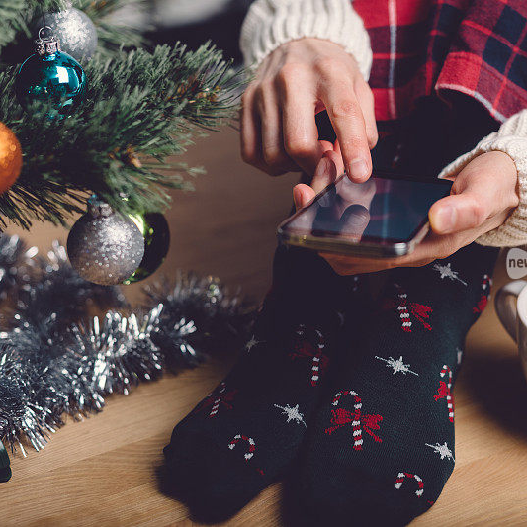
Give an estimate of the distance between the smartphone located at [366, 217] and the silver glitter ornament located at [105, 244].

about 19.0 centimeters

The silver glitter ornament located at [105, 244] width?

about 6.5 centimeters

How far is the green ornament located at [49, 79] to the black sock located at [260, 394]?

about 28.7 centimeters

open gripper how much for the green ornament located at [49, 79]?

about 6.0 centimeters

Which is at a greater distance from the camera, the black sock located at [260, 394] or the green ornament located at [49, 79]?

the black sock

